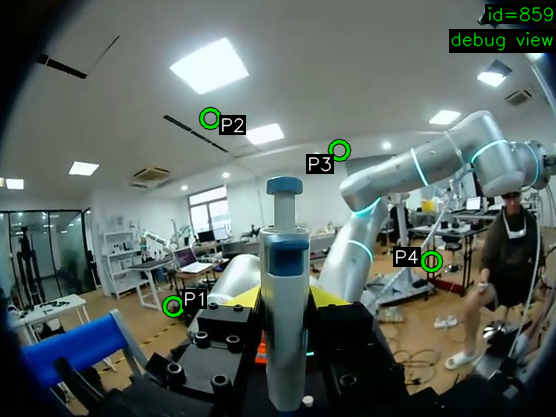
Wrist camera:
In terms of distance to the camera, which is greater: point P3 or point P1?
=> point P3
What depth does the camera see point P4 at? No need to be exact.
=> about 2.4 m
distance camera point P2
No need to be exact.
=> about 2.3 m
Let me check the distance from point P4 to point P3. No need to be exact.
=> about 3.2 m
